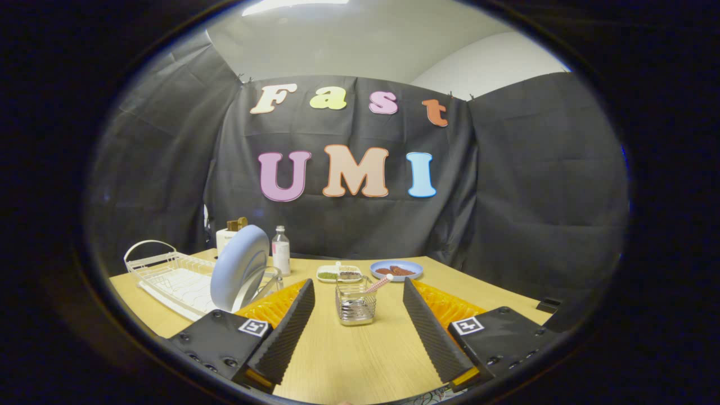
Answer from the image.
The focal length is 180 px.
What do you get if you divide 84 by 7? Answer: 12
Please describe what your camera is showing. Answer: A gripper's two jaws reach over a table holding a small basket, a bottle, plates and a white rack, with colourful letters on dark cloth behind.
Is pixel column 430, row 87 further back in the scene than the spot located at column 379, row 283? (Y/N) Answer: Y
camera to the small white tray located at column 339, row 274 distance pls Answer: 62.7 cm
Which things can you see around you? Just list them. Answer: Bottle, small basket, blue plates, white rack, divided dish, colourful letters, dark cloth
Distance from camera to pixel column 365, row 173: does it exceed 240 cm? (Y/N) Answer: N
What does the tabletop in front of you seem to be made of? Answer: Light-coloured wood
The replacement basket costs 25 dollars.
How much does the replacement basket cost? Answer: The replacement basket costs 25 dollars.
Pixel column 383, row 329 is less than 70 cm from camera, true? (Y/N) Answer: Y
